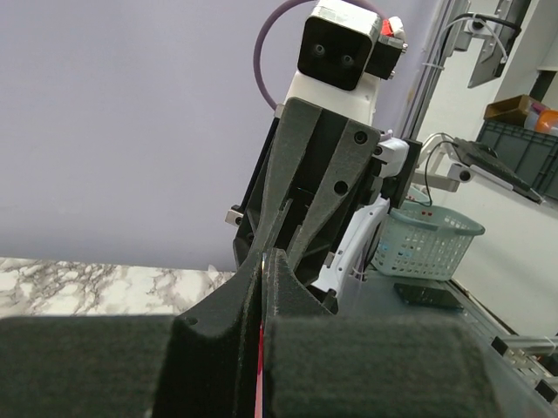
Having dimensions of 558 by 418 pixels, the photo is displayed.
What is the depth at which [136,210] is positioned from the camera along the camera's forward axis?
0.705 m

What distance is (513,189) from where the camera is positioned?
0.598 metres

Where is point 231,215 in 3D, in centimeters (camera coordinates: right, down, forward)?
(-3.5, 0.1, 23.8)

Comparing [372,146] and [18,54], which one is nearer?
[372,146]

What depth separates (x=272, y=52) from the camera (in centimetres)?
64.5

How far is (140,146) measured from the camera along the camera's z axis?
0.656m

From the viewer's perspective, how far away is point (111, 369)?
3.0 cm

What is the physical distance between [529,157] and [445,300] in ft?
6.373

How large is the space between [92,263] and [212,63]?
17.97 inches

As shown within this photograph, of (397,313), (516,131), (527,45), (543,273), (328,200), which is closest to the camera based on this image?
(328,200)

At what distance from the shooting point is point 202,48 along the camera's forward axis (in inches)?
24.08

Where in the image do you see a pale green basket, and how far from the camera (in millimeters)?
[427,242], 878 millimeters

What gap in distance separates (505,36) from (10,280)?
93.9cm

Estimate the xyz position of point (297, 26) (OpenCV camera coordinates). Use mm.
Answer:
(29, -351, 636)

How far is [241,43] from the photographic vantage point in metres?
0.624

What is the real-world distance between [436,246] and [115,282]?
0.762 meters

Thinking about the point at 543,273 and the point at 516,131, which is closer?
the point at 543,273

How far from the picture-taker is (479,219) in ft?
8.485
